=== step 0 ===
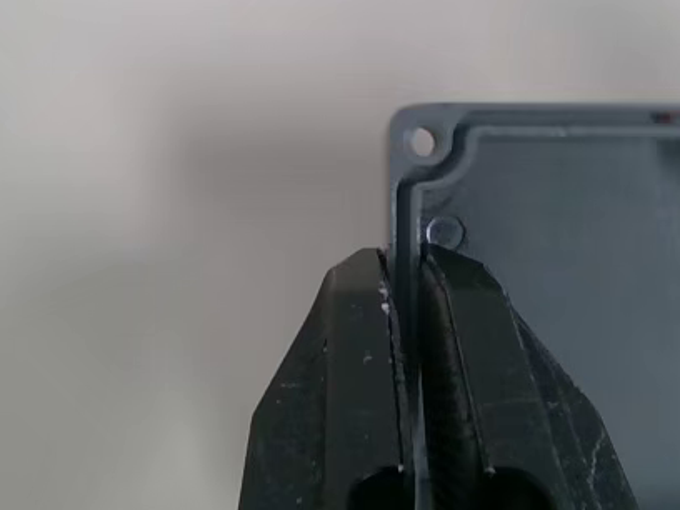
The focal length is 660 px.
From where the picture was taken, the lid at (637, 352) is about 103 mm away.
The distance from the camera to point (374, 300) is 76 mm.
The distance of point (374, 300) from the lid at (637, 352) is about 51 mm.
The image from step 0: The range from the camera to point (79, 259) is 121 mm.
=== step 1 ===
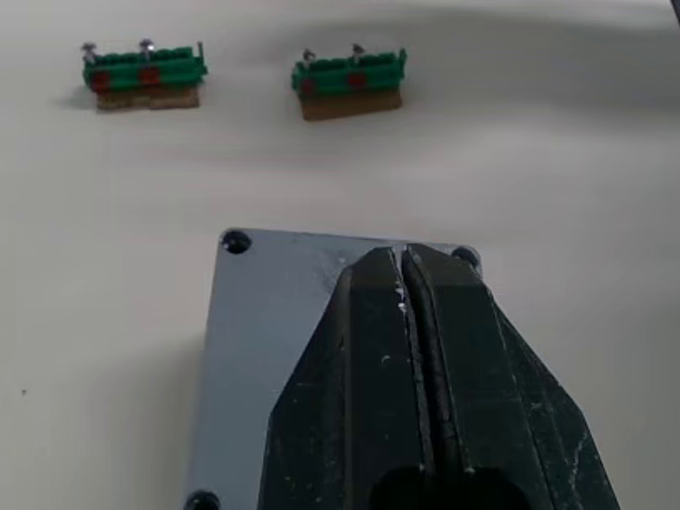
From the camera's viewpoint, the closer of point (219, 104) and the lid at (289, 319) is the lid at (289, 319).
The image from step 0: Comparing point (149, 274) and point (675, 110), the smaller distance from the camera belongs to point (675, 110).
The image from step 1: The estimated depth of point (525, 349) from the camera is 71 mm.
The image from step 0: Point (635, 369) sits 103 mm from the camera.
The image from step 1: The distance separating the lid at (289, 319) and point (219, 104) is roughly 138 mm.
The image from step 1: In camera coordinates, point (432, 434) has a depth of 63 mm.
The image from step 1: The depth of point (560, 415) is 64 mm.
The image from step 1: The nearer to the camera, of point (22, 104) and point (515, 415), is point (515, 415).
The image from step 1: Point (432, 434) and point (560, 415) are 13 mm apart.
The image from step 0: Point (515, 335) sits 70 mm from the camera.
